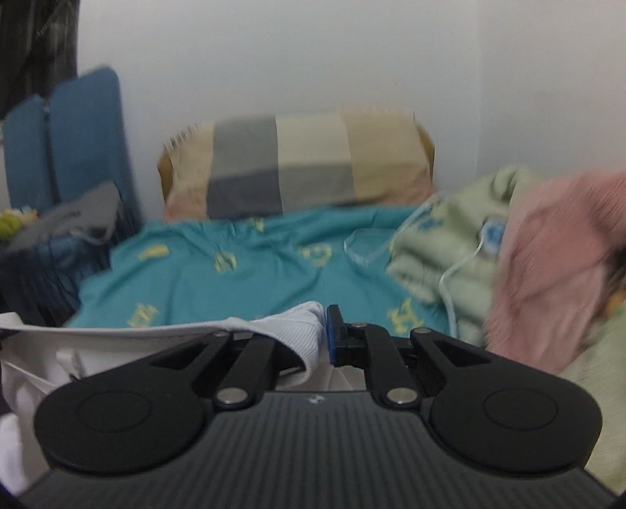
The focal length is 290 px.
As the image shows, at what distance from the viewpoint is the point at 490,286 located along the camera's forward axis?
299mm

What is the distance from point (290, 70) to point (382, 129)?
0.36 m

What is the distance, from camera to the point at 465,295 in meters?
0.32

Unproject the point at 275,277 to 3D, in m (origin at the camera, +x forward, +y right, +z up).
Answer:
(0.425, -0.063, -0.051)

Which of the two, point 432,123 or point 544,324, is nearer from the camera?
point 544,324

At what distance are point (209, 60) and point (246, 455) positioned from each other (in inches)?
39.74

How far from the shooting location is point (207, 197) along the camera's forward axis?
2.019 ft

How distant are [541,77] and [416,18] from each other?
1.508 feet

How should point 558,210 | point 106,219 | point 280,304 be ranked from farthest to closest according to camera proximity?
point 106,219, point 280,304, point 558,210

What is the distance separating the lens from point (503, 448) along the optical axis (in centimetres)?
3.4

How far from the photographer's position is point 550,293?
22.4 cm

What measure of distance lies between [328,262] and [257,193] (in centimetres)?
25.7

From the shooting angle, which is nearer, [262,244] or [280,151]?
[262,244]

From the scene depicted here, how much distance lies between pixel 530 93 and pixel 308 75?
2.321 feet

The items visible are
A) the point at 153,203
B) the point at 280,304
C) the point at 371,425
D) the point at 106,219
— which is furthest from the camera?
the point at 153,203

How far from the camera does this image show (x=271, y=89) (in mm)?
823

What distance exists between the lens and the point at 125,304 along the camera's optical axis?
37.0 centimetres

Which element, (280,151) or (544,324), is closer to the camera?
(544,324)

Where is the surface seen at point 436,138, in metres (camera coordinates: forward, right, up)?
(0.923, 0.416, 0.367)

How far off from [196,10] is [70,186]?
79.4 centimetres

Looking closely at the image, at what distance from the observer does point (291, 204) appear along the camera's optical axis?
0.61 meters

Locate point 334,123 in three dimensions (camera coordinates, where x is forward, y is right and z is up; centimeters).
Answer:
(70.1, 4.2, 30.5)

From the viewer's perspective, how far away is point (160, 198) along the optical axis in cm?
94.2
